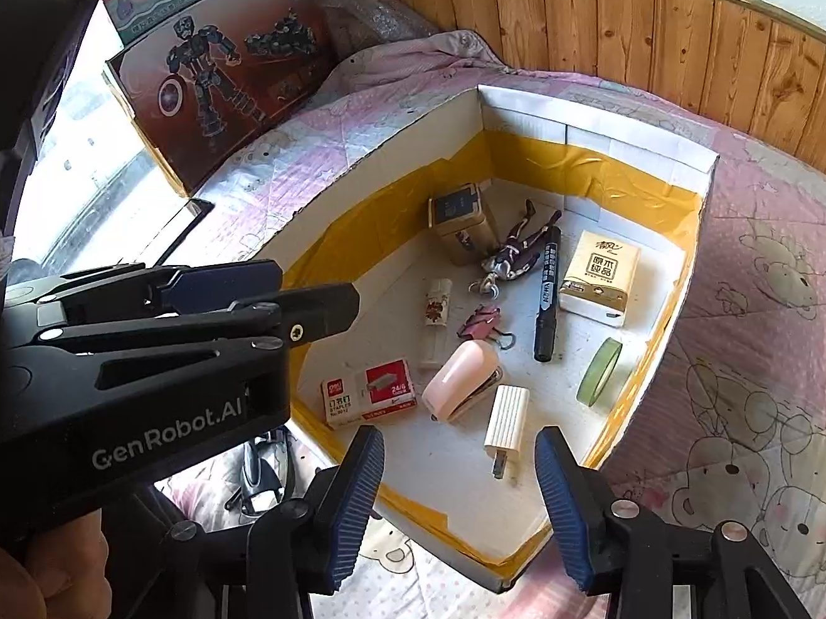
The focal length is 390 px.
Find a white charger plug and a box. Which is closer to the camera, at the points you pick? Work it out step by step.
White charger plug: at (507, 420), depth ≈ 23.8 cm
Box: at (591, 168), depth ≈ 30.4 cm
Comparison: 23.8 < 30.4
Answer: white charger plug
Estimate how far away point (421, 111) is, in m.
0.54
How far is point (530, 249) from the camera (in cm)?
33.6
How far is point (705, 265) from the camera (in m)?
0.31
